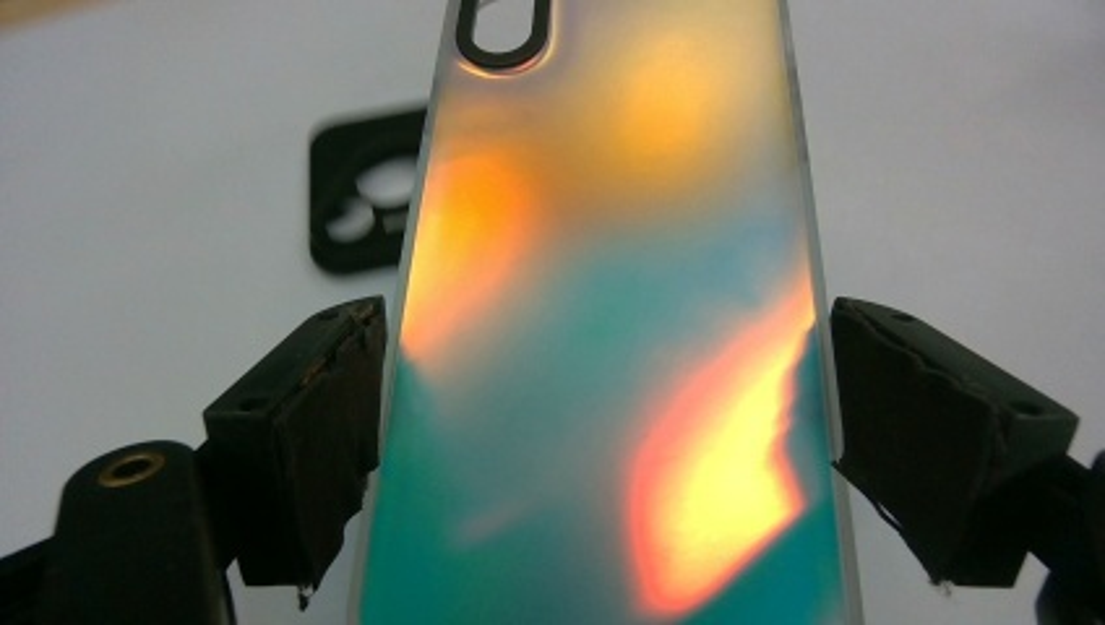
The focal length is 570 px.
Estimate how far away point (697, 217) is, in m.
0.098
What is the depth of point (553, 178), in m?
0.106
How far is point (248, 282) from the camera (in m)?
0.204
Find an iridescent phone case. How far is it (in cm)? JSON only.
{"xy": [608, 488], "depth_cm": 8.5}
